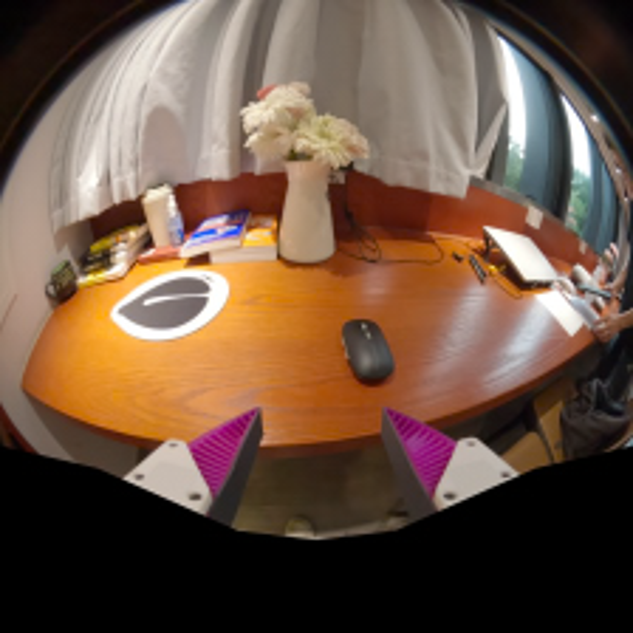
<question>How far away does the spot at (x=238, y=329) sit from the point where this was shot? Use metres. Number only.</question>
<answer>0.36</answer>
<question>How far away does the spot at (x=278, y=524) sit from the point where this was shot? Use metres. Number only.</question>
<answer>0.67</answer>
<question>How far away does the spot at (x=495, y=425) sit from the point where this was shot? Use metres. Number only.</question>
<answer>0.95</answer>
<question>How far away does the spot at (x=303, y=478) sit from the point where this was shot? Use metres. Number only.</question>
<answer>0.84</answer>
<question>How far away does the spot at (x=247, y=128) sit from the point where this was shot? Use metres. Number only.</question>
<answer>0.32</answer>
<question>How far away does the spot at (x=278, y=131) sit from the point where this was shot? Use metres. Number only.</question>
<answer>0.32</answer>
